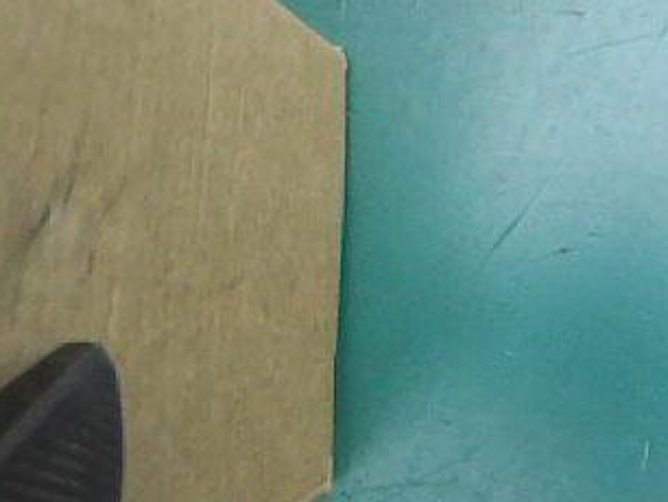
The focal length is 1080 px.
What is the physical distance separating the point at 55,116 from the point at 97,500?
4.6 centimetres

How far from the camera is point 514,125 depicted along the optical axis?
0.25m

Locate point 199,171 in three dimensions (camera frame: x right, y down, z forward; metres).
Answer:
(-0.022, -0.013, 0.176)

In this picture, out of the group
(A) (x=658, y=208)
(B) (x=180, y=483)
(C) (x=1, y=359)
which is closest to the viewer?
(C) (x=1, y=359)

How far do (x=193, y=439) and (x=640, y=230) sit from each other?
4.49 inches

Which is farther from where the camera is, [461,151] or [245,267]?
[461,151]

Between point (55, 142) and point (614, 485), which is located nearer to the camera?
point (55, 142)

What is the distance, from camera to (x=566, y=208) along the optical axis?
0.804 feet

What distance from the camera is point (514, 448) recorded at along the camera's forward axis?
250 millimetres

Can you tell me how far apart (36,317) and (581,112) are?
0.485 feet

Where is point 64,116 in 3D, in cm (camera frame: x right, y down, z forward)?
(-3.3, -1.7, 13.7)

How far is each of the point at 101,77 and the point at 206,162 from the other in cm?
3.7

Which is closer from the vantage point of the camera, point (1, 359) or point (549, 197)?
point (1, 359)

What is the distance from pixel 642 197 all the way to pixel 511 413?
0.190 ft

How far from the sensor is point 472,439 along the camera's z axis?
0.828 ft

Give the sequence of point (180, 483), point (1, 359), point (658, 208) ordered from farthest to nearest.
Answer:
point (658, 208) → point (180, 483) → point (1, 359)

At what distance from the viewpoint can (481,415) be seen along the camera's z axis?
25.2 cm

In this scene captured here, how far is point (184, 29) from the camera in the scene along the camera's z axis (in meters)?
0.17

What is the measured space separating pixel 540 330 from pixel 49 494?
15.9 centimetres

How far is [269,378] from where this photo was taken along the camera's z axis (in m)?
0.22

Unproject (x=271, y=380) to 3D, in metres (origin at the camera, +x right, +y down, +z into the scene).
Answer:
(-0.012, 0.025, 0.217)

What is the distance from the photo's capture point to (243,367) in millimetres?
202

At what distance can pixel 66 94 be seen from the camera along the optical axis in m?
0.14
